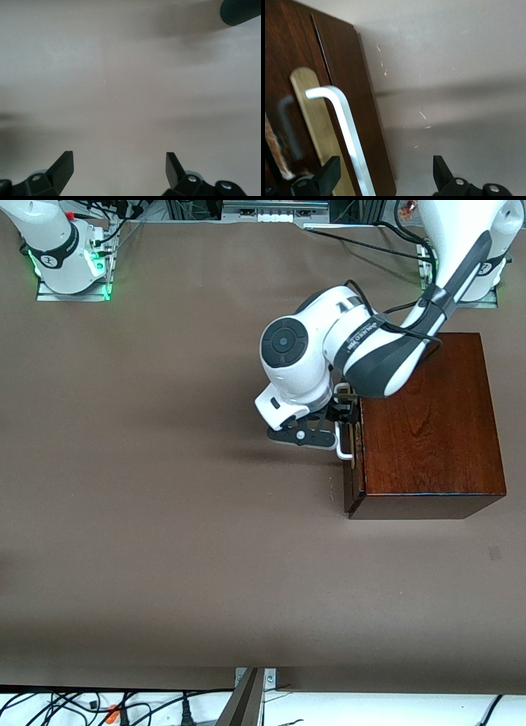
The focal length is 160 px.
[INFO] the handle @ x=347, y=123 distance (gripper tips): 5.7 centimeters
